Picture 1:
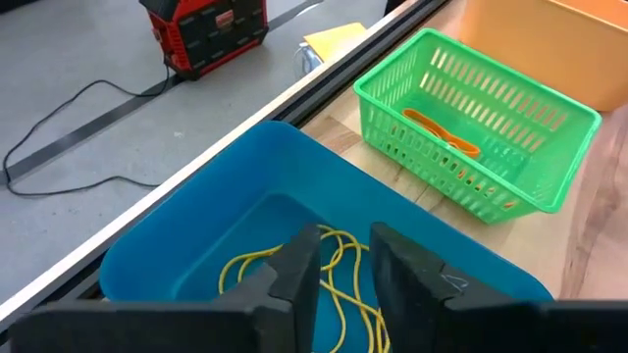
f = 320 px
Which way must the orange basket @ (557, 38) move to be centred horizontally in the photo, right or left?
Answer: left
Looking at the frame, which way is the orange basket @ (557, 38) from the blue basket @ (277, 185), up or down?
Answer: up
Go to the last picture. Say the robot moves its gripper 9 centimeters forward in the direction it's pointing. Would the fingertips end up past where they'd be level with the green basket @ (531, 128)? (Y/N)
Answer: N
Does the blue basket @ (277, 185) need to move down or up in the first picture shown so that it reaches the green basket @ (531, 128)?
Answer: up
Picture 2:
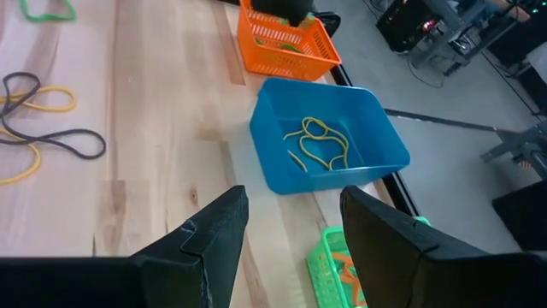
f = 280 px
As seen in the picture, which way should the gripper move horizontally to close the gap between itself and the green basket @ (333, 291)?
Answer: right
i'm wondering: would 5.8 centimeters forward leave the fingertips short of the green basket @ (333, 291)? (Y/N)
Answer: Y
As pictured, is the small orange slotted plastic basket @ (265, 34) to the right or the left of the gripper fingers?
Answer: left
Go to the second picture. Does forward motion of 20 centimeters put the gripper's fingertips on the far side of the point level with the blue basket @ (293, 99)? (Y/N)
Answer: N
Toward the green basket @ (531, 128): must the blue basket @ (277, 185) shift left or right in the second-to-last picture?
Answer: right
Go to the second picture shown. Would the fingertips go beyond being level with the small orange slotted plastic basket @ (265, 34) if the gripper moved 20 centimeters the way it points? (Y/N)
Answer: N
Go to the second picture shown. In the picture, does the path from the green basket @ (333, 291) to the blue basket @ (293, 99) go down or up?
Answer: up
